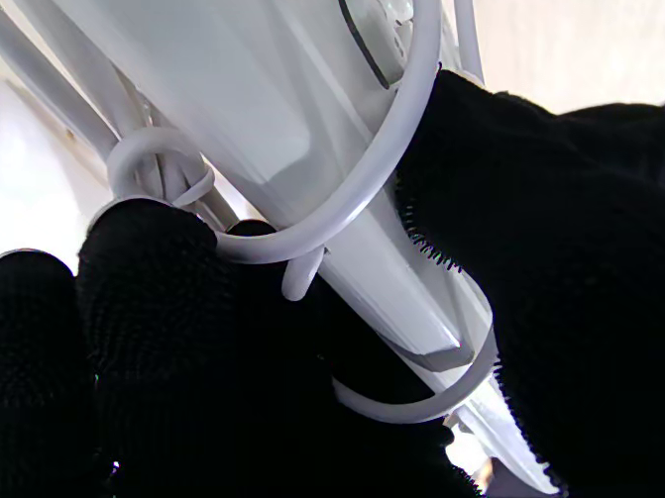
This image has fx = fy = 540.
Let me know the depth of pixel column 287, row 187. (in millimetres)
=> About 96 millimetres
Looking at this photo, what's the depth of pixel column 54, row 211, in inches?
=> About 25.5 inches
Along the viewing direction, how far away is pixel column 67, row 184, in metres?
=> About 0.682 metres
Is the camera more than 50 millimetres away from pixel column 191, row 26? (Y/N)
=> Y
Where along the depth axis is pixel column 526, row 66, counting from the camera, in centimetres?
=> About 65.7 centimetres
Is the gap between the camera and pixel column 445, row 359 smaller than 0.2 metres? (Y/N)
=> Y
